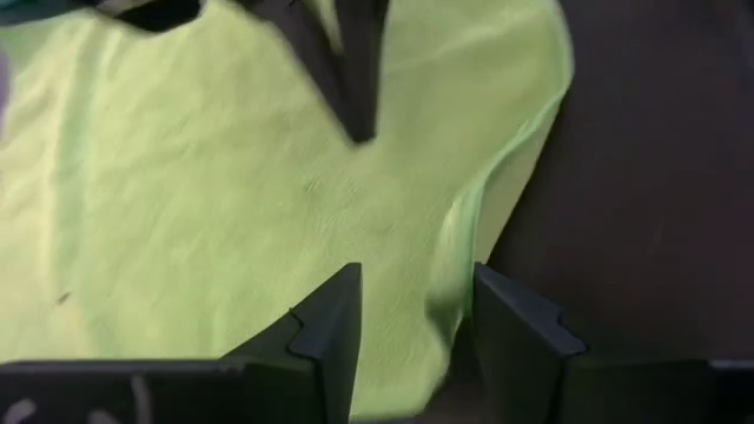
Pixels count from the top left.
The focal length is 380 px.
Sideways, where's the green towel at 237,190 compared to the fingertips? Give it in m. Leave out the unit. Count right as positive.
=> -0.088
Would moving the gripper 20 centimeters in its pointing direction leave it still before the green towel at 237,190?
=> Nope.
